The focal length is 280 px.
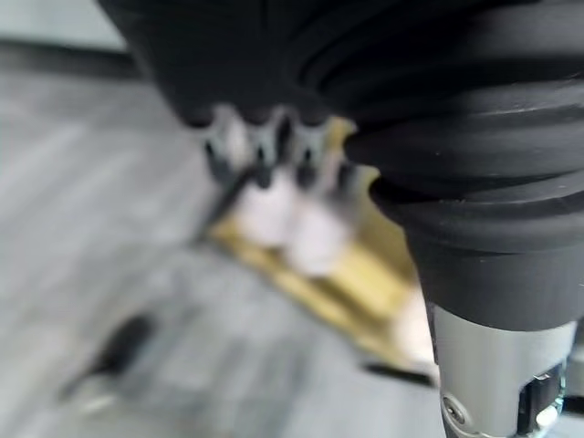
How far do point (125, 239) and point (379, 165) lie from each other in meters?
0.69

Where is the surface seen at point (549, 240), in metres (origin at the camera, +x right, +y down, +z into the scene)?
(0.073, 0.001, 0.084)

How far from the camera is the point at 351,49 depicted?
0.204 ft

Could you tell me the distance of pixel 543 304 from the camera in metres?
0.10

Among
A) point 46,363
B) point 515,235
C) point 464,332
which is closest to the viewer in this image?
point 515,235

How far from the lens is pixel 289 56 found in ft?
0.25

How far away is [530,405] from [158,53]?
0.20 metres

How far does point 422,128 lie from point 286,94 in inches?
1.89

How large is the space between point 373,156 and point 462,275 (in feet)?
0.17

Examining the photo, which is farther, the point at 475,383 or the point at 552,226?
the point at 475,383

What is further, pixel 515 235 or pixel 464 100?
pixel 515 235

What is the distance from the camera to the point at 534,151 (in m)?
0.06

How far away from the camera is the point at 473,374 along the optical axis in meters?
0.12

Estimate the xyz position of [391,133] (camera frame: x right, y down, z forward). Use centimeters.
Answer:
(2.4, -2.7, 7.5)

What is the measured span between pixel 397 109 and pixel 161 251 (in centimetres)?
69.6

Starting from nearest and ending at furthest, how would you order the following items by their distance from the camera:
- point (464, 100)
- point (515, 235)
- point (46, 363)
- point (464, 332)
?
point (464, 100), point (515, 235), point (464, 332), point (46, 363)

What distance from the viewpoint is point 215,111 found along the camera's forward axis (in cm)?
11.1

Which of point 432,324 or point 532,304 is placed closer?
point 532,304

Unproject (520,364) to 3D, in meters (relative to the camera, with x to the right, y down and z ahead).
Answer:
(0.082, 0.048, 0.106)

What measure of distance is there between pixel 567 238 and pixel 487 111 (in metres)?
0.05

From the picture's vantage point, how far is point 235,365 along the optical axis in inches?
25.58

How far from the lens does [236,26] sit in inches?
2.73

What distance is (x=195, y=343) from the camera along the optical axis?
0.63 meters
